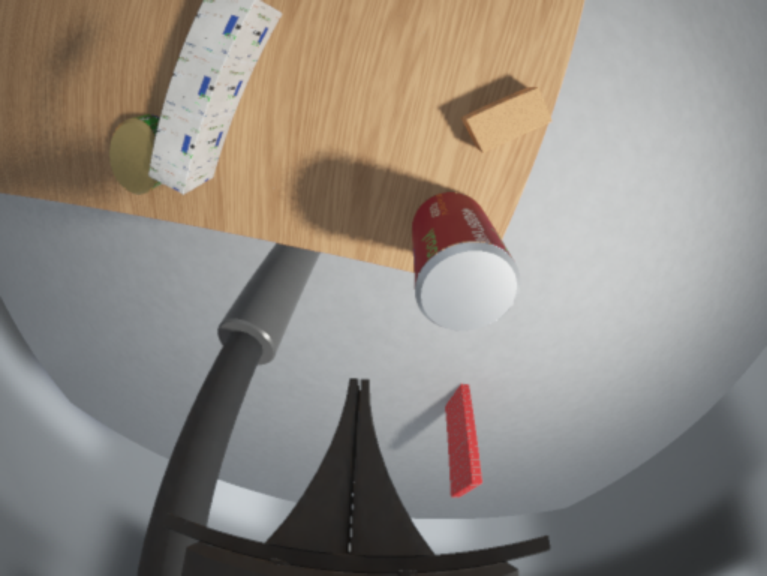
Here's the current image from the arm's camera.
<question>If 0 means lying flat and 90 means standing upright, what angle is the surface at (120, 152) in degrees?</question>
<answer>0</answer>
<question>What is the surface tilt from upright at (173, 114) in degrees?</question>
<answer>90</answer>
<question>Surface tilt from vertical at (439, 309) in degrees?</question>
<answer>90</answer>
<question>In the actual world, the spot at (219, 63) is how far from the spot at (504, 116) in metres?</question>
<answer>0.223</answer>
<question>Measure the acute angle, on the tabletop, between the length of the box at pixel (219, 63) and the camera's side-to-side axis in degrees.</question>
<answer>59</answer>
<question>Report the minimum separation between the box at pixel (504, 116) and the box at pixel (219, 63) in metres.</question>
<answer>0.182</answer>
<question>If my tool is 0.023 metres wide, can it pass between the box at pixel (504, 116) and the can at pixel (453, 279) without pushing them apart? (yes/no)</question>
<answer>Yes.</answer>
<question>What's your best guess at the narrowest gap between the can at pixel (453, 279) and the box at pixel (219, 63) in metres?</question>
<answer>0.198</answer>
